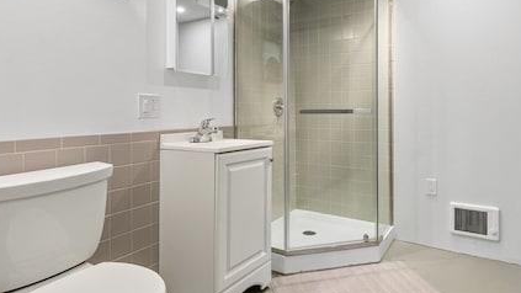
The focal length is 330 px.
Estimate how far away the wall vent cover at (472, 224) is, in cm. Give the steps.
Edge pixels: (450, 219), (499, 224)
Real size ≈ 35.6 cm
Size in pixels = √((499 − 450)² + (224 − 219)²) = 49 px
Depth = focal length × real size ÷ size in pixels = 330 × 35.6 ÷ 49 = 239.8 cm
